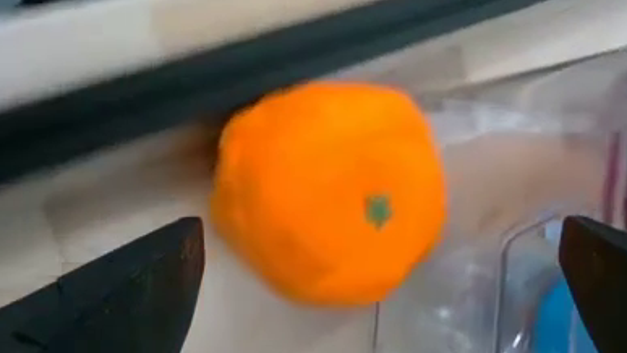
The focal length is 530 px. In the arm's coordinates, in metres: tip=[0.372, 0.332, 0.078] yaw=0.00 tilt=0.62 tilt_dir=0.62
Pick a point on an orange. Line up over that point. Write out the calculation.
Orange: at (331, 190)
Where the gripper would land: (315, 217)
Error right in the picture ≈ 0.005 m
Error up in the picture ≈ 0.007 m
Picture right, in the arm's axes = (cos(yaw), sin(yaw)) = (cos(0.00), sin(0.00)) = (1.000, 0.000)
Picture up, in the arm's axes = (-sin(yaw), cos(yaw)) = (0.000, 1.000)
Move = error right × picture right + error up × picture up = 0.005 × (1.000, 0.000) + 0.007 × (0.000, 1.000) = (0.005, 0.007) m
Target = tip + move = (0.372, 0.332) + (0.005, 0.007) = (0.377, 0.339) m
Distance to move = √(0.005² + 0.007²) = 0.009 m
Lined up before moving (within 0.02 m)? 0.009 < 0.02, so yes
